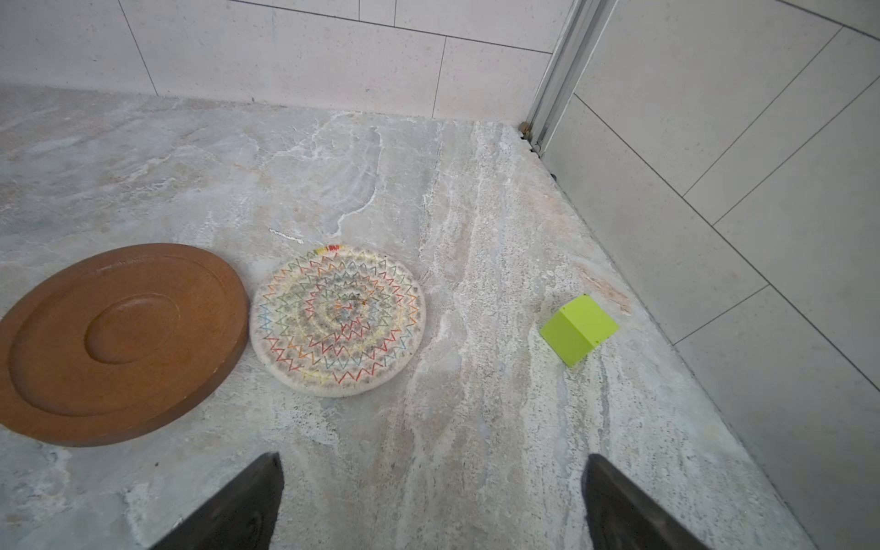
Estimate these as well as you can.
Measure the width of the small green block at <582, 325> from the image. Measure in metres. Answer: 0.040 metres
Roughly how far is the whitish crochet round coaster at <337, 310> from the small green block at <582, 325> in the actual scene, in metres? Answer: 0.157 metres
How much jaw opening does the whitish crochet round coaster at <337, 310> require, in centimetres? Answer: 10.7 centimetres
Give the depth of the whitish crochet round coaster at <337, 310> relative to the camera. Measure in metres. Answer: 0.200 metres
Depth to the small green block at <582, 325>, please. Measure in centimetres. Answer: 19.6 centimetres
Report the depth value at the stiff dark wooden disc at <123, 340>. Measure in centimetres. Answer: 16.5 centimetres
